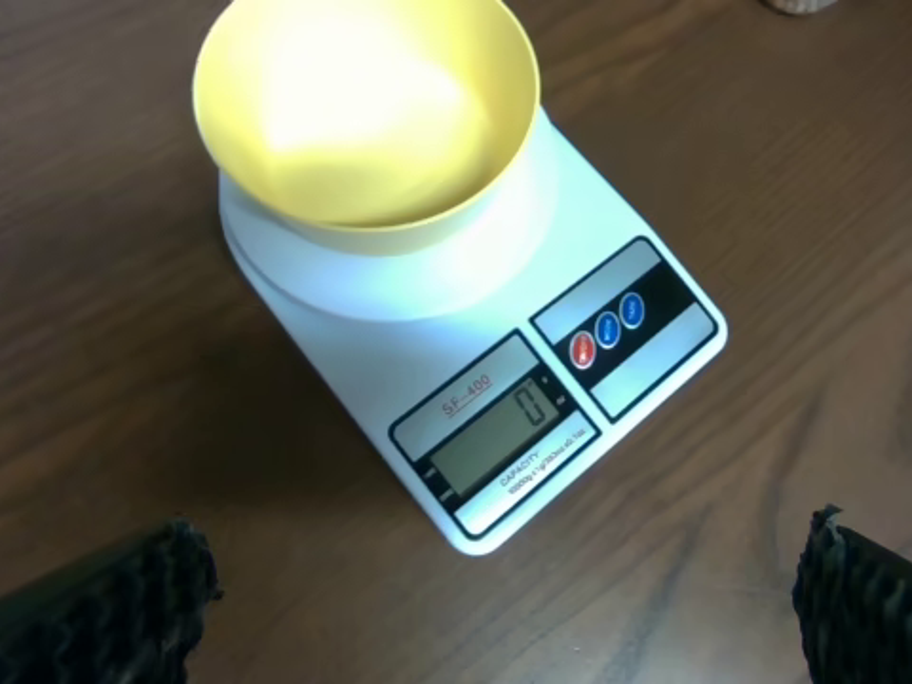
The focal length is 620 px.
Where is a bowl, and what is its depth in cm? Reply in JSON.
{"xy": [363, 114], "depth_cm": 25.9}
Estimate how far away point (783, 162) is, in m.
0.323
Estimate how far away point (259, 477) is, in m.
0.249
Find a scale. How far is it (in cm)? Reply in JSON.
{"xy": [373, 303], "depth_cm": 24.1}
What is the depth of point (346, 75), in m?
0.258
